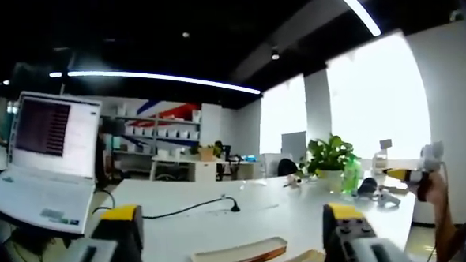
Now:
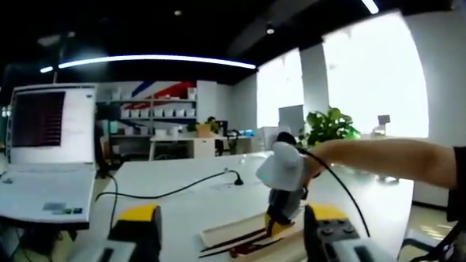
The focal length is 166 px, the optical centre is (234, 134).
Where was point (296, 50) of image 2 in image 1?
[300, 75]
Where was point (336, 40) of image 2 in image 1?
[340, 65]
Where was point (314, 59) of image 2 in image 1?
[318, 85]
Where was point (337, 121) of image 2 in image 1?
[338, 149]
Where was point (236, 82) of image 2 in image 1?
[240, 107]
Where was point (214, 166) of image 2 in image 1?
[213, 191]
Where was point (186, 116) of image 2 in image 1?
[189, 138]
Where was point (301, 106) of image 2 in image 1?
[304, 133]
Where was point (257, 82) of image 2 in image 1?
[261, 108]
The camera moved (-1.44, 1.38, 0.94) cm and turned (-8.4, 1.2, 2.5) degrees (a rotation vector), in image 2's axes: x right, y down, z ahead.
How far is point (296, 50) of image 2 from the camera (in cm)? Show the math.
In image 1: (300, 75)
Lens distortion: too large to triangulate
Depth ≈ 306.1 cm
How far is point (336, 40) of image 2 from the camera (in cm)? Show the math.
In image 1: (340, 65)
Lens distortion: too large to triangulate
Depth ≈ 215.4 cm
